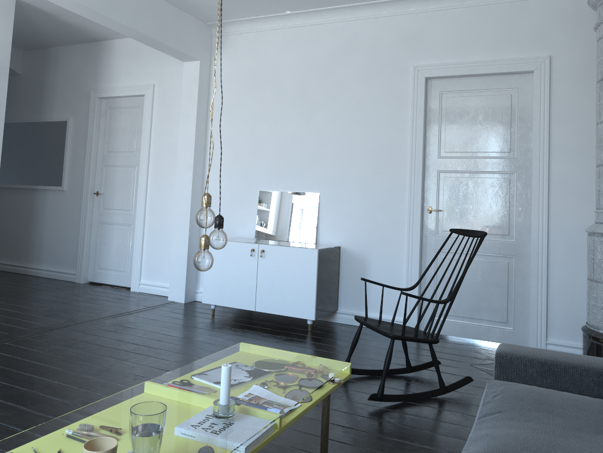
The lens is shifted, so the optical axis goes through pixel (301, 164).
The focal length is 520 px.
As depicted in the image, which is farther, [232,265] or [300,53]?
[300,53]

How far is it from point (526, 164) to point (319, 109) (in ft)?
6.62

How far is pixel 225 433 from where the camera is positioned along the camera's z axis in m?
8.32

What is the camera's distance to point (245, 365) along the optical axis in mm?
7265

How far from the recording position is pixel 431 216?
4.76m

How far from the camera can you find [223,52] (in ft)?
19.3

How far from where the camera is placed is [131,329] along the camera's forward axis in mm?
4374

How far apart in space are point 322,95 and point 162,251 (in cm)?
259

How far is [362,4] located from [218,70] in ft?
5.96

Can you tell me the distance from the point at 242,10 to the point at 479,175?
290cm

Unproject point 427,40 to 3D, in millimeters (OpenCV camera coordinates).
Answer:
(1186, -1159, 4870)

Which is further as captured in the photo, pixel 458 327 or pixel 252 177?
pixel 252 177

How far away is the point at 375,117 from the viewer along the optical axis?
503 cm

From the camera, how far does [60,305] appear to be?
204 inches

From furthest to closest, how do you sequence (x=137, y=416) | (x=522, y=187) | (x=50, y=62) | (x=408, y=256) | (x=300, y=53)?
(x=50, y=62) > (x=300, y=53) > (x=408, y=256) > (x=522, y=187) > (x=137, y=416)

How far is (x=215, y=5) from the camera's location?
530 centimetres

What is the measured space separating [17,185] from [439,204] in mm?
5707

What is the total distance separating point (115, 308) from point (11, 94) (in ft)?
13.3

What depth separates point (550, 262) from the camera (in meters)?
4.26

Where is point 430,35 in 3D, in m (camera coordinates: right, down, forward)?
(1.21, -1.21, 4.87)

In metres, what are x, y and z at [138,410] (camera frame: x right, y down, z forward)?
(-0.46, 0.68, 1.45)

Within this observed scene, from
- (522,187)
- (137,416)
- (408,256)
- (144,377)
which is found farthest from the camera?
(408,256)
